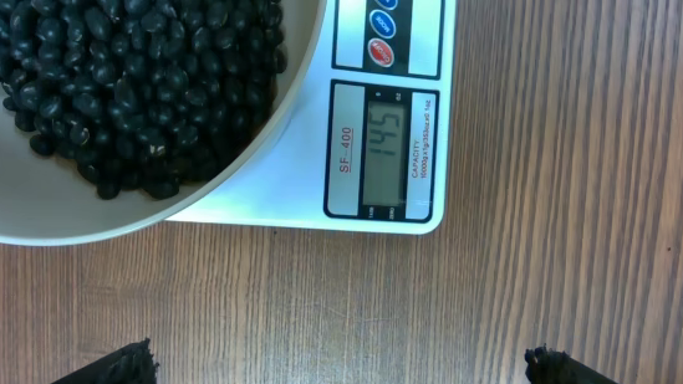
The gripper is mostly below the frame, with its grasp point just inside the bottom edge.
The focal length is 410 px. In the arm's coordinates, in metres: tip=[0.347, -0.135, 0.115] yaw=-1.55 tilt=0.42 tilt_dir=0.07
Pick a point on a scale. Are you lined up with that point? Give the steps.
Scale: pixel (348, 175)
Where the gripper would land: (354, 279)
Offset right in the picture ≈ -0.003 m
Offset up in the picture ≈ 0.055 m
Picture right, in the arm's axes = (cos(yaw), sin(yaw)) = (cos(-1.55), sin(-1.55)) = (0.021, -1.000)
Picture up, in the arm's axes = (-sin(yaw), cos(yaw)) = (1.000, 0.021)
Move = offset right · picture right + offset up · picture up = -0.003 · (0.021, -1.000) + 0.055 · (1.000, 0.021) = (0.055, 0.004) m
Target = tip + move = (0.347, -0.135) + (0.055, 0.004) = (0.402, -0.131) m
Length of the move = √(0.055² + 0.004²) = 0.055 m
Lined up (within 0.02 m)? 0.055 ≥ 0.02, so no
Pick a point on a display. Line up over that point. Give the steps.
Display: pixel (382, 194)
Where the gripper would land: (354, 279)
Offset right in the picture ≈ 0.014 m
Offset up in the picture ≈ 0.046 m
Picture right, in the arm's axes = (cos(yaw), sin(yaw)) = (cos(-1.55), sin(-1.55)) = (0.021, -1.000)
Picture up, in the arm's axes = (-sin(yaw), cos(yaw)) = (1.000, 0.021)
Move = offset right · picture right + offset up · picture up = 0.014 · (0.021, -1.000) + 0.046 · (1.000, 0.021) = (0.046, -0.013) m
Target = tip + move = (0.347, -0.135) + (0.046, -0.013) = (0.393, -0.148) m
Length of the move = √(0.046² + (-0.013)²) = 0.048 m
Lined up before the move (within 0.02 m)? 0.048 ≥ 0.02, so no
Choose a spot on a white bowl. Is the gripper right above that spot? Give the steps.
White bowl: pixel (25, 204)
Where the gripper would land: (354, 279)
Offset right in the picture ≈ -0.119 m
Offset up in the picture ≈ 0.037 m
Picture right, in the arm's axes = (cos(yaw), sin(yaw)) = (cos(-1.55), sin(-1.55)) = (0.021, -1.000)
Picture up, in the arm's axes = (-sin(yaw), cos(yaw)) = (1.000, 0.021)
Move = offset right · picture right + offset up · picture up = -0.119 · (0.021, -1.000) + 0.037 · (1.000, 0.021) = (0.035, 0.120) m
Target = tip + move = (0.347, -0.135) + (0.035, 0.120) = (0.382, -0.015) m
Length of the move = √(0.035² + 0.120²) = 0.125 m
Lined up (within 0.02 m)? 0.125 ≥ 0.02, so no
